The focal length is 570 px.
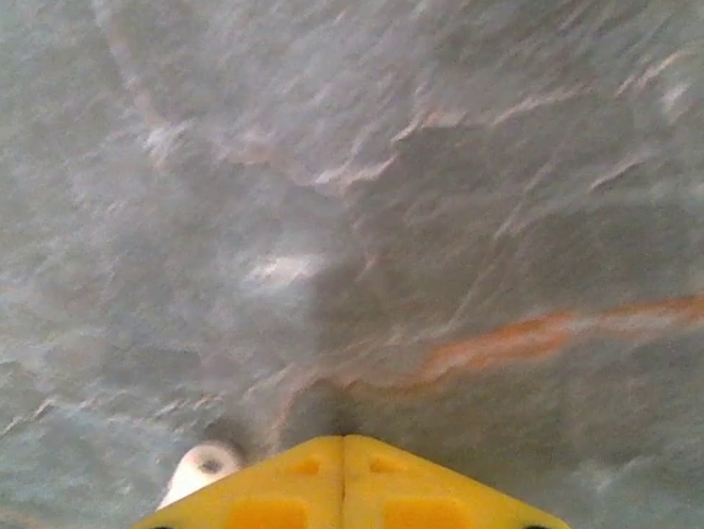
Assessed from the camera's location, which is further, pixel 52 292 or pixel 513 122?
pixel 52 292

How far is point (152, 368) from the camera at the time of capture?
9.8 cm

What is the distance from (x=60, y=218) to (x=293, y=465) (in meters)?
0.053

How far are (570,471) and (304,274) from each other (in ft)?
0.158

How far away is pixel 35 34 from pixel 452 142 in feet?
0.192

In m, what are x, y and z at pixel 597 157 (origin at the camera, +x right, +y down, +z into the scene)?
(0.028, -0.012, 0.063)

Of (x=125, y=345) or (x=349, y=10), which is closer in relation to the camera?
(x=349, y=10)

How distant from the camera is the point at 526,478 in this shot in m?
0.086

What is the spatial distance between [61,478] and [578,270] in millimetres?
112

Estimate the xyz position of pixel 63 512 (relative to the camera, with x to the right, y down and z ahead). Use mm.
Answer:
(-64, 55, 126)

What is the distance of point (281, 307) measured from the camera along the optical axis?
0.085 metres

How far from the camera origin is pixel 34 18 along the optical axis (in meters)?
0.075

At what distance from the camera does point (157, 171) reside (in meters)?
0.080

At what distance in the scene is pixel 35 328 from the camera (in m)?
0.102

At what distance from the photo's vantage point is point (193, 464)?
101mm

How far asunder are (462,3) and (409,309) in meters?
0.039

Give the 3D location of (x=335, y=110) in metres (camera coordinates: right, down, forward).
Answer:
(-0.002, -0.019, 0.069)

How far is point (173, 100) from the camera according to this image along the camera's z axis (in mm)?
75

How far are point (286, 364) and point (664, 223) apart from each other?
0.184 ft

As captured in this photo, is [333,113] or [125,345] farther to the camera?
[125,345]

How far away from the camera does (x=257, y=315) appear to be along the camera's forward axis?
3.40 inches
